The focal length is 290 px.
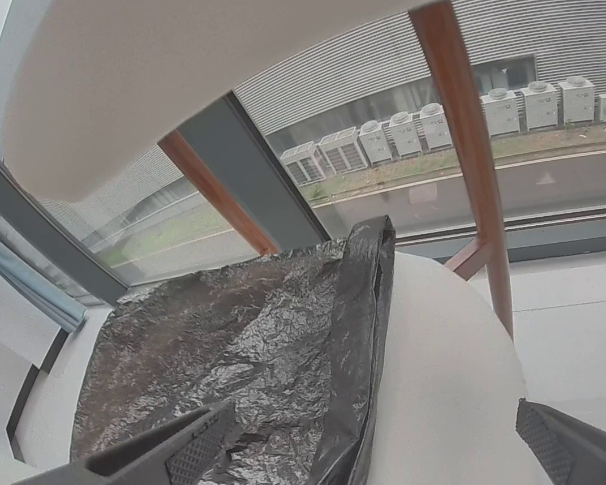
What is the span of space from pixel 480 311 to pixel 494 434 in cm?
9.0

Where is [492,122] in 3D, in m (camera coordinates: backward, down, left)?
(-0.455, -0.233, -0.340)

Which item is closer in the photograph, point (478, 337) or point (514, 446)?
point (514, 446)

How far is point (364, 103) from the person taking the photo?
518mm

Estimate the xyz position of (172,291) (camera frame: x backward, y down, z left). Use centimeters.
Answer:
(-30.4, 4.9, 13.9)

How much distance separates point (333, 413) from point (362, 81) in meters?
0.519

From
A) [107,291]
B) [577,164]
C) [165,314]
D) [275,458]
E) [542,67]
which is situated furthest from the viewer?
[107,291]

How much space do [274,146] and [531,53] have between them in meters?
0.528

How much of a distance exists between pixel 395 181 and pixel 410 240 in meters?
0.193

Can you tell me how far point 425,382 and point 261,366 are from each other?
5.07 inches

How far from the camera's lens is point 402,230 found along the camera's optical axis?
0.741m

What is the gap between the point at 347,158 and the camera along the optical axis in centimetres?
61.7

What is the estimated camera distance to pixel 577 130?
388mm

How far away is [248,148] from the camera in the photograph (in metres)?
0.618

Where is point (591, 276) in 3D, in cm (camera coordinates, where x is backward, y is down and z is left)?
(-45.1, 6.4, -63.0)

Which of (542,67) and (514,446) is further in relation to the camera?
(542,67)

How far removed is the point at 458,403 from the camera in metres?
0.138

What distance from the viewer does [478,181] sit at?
7.59 inches

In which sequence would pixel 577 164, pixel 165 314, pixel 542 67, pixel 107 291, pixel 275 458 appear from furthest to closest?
pixel 107 291, pixel 577 164, pixel 542 67, pixel 165 314, pixel 275 458

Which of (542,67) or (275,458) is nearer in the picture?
(275,458)

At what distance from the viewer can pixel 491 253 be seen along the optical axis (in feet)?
0.800

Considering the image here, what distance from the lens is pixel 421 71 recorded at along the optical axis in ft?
1.437

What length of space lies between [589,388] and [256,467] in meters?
0.579
